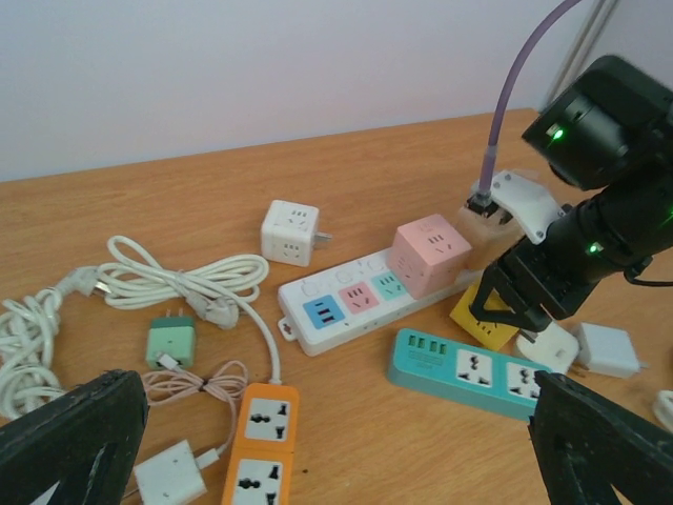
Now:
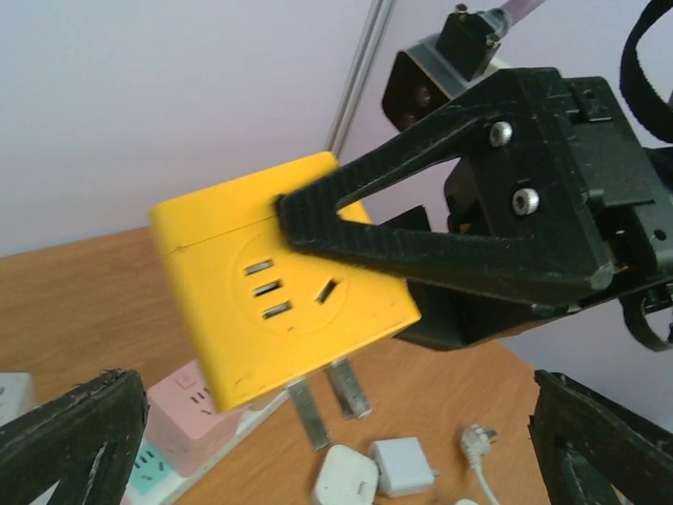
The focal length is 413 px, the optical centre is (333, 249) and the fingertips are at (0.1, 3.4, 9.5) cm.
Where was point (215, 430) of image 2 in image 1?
[444, 265]
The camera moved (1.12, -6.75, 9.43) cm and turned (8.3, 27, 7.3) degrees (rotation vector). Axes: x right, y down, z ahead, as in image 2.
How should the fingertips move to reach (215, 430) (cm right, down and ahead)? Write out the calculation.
In image 1: (444, 265)
Lens distortion: small
With the camera's turn undone = (444, 265) rotated by (-8.3, -27, -7.3) degrees = (251, 324)
Shift in y = 324 - 430 = -106 px
Pixels from centre = 324 - 249 = 75 px
Depth = (focal length · move down - pixels from centre · move ahead) / shift = (413 · (-6.75) - 75 · 9.43) / (-106) = (-2787.75 - 707.25) / (-106) = -3495 / (-106) = 33.0 cm
Right of the camera ≈ -9.5 cm
Down from the camera ≈ 14.6 cm
From the fingertips = (right, down, depth) - fingertips = (-9.5, 14.6, 33.0) - (0.1, 3.4, 9.5) = (-9.6, 11.2, 23.5) cm
Between the fingers? no
